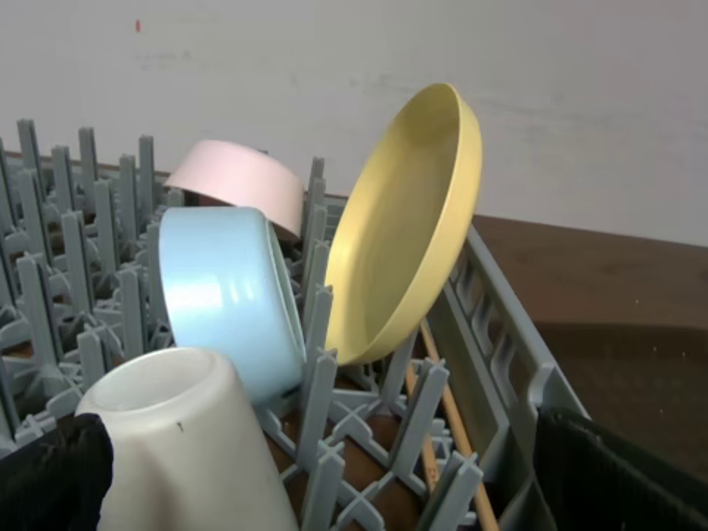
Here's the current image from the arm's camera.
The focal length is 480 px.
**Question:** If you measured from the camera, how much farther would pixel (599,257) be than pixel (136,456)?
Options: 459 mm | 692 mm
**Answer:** 459 mm

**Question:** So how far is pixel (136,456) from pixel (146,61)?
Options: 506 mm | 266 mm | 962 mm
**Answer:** 506 mm

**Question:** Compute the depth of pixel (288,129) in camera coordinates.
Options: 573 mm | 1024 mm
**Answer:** 573 mm

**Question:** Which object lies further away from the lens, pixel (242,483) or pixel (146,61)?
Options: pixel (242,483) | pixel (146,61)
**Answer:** pixel (146,61)

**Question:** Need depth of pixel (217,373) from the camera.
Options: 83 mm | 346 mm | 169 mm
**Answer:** 169 mm

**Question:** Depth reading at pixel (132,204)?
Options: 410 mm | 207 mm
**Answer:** 410 mm

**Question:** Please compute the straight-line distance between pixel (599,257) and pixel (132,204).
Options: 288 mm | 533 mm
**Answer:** 533 mm

